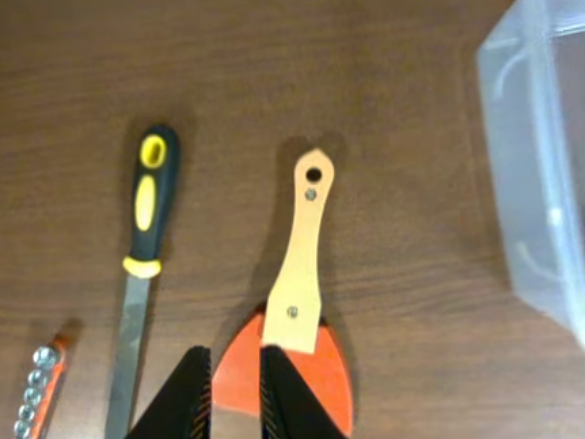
Still short of the scraper located at (299,257) after the jaws advance 35 cm straight ahead? Yes or no?
=> No.
Is the arm lined up on the scraper located at (299,257), give or take 4 cm? Yes or no?
=> No.
